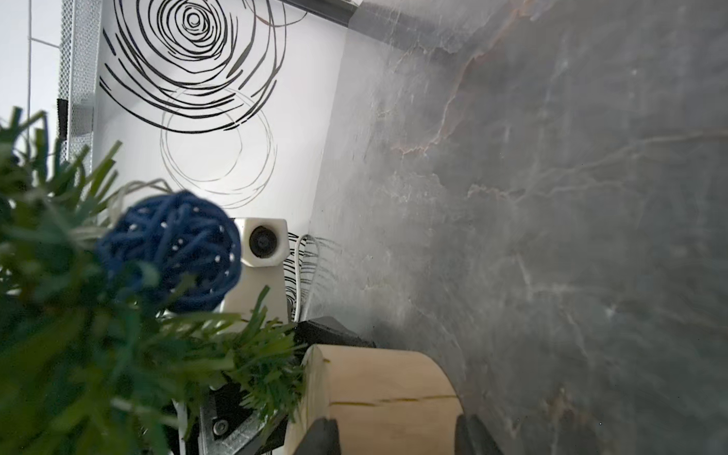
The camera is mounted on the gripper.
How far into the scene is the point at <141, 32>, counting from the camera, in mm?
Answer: about 600 mm
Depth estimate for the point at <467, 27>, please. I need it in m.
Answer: about 0.169 m
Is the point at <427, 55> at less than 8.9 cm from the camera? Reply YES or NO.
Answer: NO
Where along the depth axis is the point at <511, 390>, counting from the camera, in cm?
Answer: about 9.9 cm
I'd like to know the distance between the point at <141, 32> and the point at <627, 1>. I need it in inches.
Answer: about 27.8 in
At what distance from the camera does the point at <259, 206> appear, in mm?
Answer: about 704 mm
